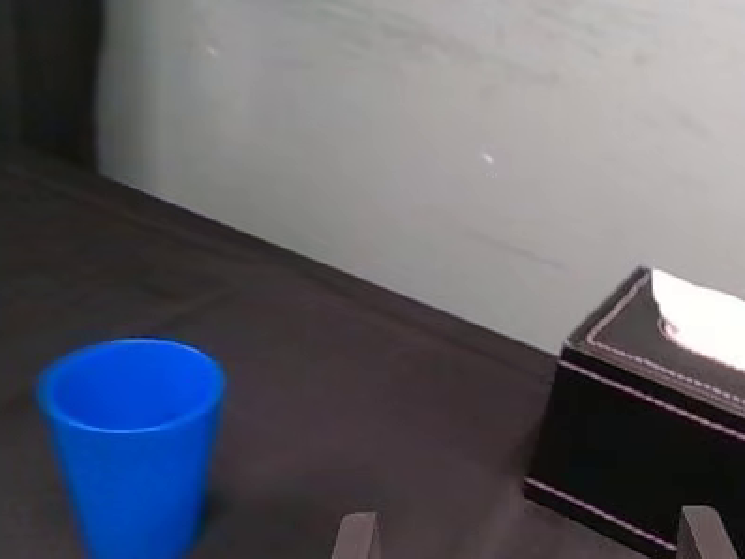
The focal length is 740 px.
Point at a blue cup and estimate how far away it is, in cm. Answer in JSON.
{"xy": [134, 447], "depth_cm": 26.3}
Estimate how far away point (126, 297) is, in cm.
49.3
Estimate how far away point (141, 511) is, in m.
0.28
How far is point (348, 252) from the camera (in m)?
0.91
